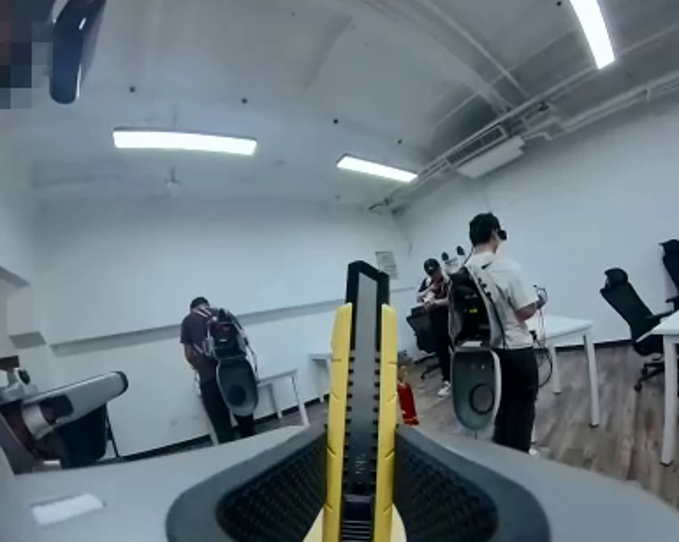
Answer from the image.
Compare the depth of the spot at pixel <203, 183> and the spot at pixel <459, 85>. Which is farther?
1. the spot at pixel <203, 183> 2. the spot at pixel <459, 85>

1.

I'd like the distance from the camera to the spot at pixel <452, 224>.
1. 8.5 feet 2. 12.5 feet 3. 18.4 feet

2.

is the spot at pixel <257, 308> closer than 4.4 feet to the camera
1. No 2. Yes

1.

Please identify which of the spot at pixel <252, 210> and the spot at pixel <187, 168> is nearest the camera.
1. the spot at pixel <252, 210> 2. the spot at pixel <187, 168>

2.

